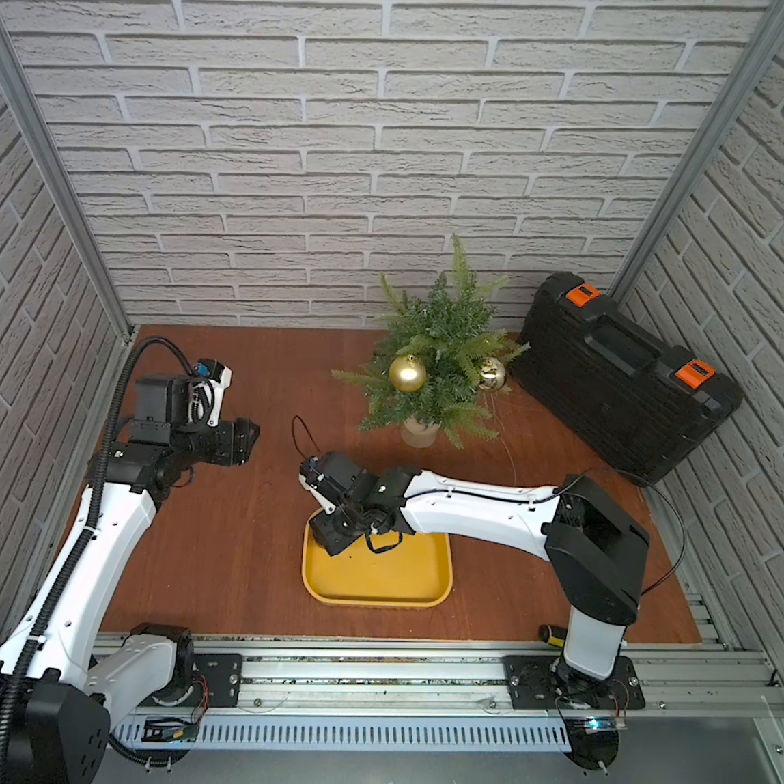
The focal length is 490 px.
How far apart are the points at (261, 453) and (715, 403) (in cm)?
78.6
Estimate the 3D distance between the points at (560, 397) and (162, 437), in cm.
80.0
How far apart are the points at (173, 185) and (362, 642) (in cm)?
91.2
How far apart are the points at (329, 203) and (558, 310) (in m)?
0.495
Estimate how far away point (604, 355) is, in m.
0.889
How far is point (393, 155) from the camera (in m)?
0.932
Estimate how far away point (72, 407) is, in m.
1.050
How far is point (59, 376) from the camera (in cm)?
98.7
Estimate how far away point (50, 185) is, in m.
0.936
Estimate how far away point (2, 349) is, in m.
0.813
